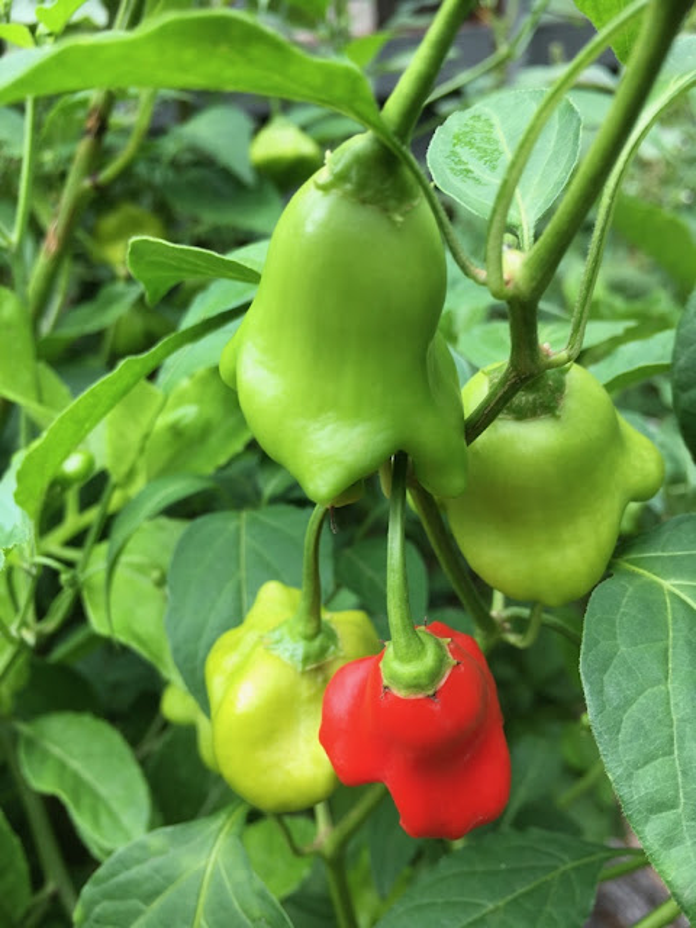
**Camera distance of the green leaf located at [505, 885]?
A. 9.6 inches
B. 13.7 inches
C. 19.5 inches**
B

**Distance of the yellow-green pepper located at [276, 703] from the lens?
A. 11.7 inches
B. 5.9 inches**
A

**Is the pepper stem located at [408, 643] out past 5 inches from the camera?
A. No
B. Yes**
B

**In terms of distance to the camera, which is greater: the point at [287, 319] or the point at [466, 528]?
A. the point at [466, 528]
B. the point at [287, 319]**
A

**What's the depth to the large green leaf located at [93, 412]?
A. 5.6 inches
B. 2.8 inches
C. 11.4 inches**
C

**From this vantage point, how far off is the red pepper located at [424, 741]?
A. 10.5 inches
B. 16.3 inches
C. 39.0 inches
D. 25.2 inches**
A

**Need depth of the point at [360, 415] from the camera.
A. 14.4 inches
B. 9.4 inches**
B

